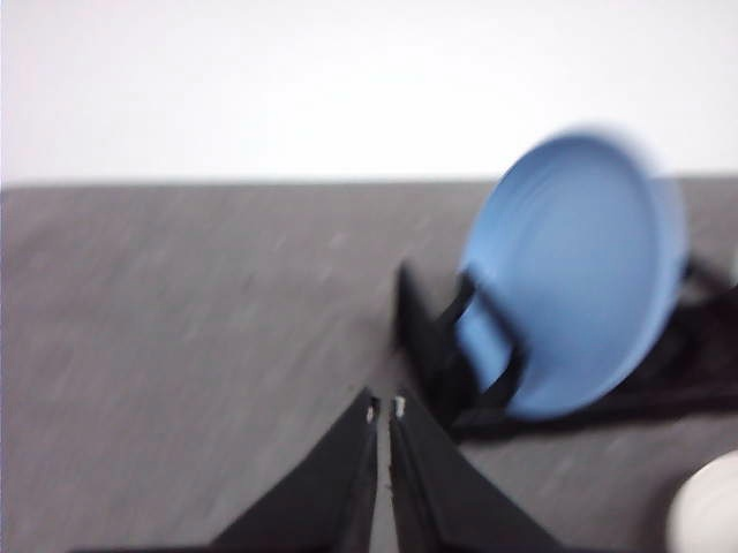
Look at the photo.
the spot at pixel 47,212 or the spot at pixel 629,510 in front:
The spot at pixel 629,510
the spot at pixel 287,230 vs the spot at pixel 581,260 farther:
The spot at pixel 287,230
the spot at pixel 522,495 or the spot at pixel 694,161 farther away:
The spot at pixel 694,161
